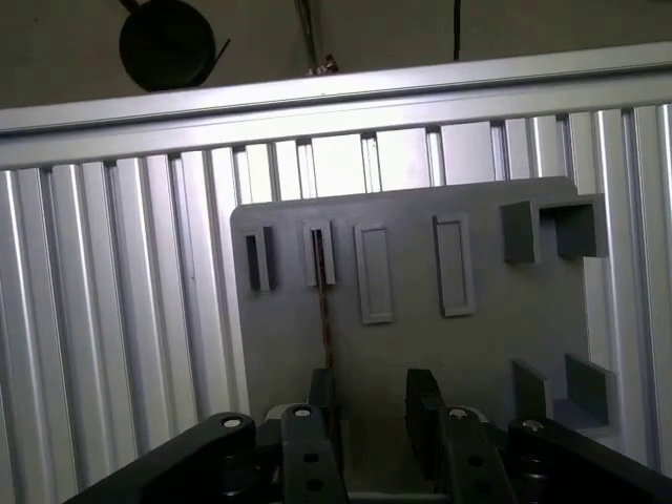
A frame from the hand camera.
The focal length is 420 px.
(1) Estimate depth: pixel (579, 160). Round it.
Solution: 10 in
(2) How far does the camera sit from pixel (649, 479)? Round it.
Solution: 3 in
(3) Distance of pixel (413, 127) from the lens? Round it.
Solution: 10 in
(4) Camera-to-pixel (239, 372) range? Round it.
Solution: 10 in
